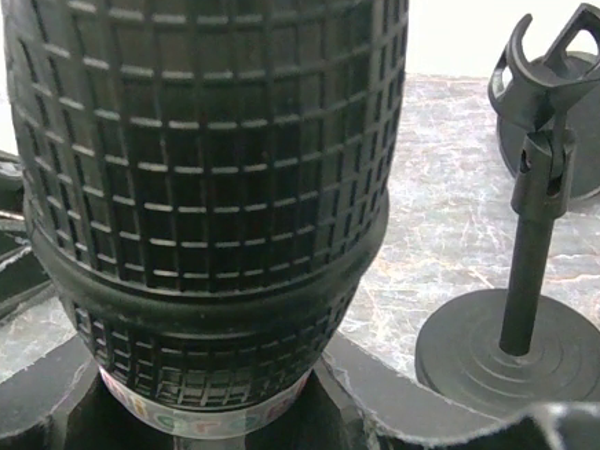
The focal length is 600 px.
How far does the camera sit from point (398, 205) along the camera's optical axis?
51.9 cm

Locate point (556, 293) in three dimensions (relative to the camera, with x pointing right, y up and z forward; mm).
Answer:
(171, -47, 428)

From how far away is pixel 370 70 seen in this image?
0.204 feet

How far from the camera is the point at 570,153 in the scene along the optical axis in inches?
10.86

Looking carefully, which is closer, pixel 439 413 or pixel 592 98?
pixel 439 413

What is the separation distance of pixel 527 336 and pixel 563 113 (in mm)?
144

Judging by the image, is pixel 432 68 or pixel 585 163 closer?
pixel 585 163

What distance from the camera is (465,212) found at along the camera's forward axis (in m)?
0.503

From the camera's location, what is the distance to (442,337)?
390 millimetres

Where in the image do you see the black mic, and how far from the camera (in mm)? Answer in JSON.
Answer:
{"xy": [200, 136], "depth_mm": 57}

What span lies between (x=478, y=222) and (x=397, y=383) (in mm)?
419

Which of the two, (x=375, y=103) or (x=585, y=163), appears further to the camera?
(x=585, y=163)

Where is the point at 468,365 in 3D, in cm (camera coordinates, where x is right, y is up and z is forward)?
(9.8, -8.4, 37.0)

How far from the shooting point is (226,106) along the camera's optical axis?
0.056 m

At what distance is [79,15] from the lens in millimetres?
52

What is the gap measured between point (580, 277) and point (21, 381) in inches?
16.64

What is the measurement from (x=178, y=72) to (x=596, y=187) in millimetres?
459

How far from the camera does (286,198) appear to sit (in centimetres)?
6.3
